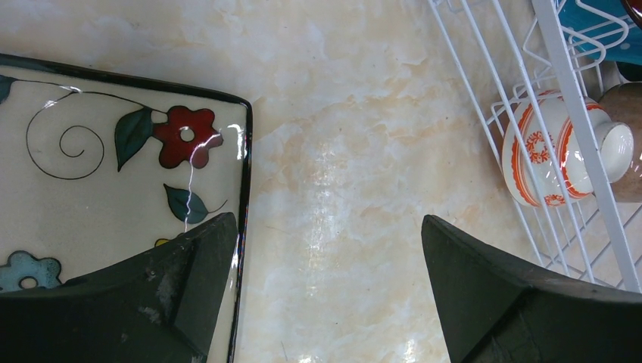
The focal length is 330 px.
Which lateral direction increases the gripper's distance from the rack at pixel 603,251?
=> left
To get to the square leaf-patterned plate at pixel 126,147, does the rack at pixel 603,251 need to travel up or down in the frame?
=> up
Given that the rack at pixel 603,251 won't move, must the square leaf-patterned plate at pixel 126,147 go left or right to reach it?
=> right
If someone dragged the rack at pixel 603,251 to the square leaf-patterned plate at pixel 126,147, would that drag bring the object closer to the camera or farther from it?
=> closer
